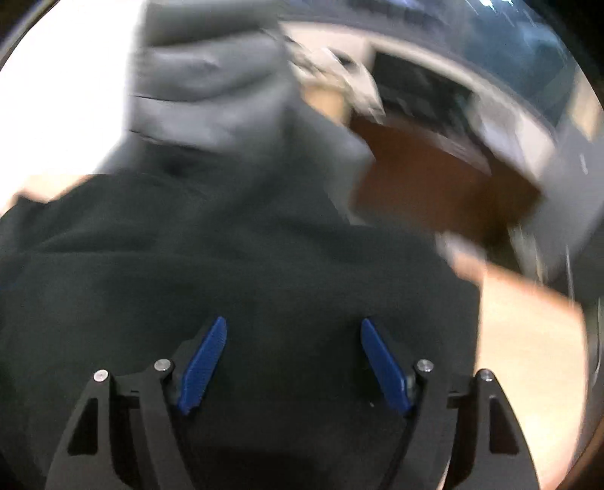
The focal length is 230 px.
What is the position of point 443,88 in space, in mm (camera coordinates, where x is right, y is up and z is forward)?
(695, 783, 688)

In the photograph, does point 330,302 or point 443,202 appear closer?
point 330,302

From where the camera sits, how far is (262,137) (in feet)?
2.468

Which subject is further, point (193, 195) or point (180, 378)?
point (193, 195)

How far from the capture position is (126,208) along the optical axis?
195 millimetres

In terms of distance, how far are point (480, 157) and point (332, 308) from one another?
4.046 ft

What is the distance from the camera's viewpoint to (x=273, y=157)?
81.6 centimetres

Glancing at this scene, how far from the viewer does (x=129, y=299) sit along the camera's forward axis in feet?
0.456

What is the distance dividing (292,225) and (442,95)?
1142 millimetres

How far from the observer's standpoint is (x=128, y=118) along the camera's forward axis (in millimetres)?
622

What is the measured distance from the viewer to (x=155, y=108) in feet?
1.940

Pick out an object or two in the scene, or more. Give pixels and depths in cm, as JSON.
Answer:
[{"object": "garment", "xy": [226, 264], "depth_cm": 16.2}]

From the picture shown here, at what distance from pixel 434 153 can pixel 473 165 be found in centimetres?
23.4

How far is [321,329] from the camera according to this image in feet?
0.445

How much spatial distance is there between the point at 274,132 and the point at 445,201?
92.6 centimetres

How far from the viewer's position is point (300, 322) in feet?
0.454

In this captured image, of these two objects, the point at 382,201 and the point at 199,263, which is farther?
the point at 382,201

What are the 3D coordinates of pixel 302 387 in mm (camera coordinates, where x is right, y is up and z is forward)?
(6, -73, 116)
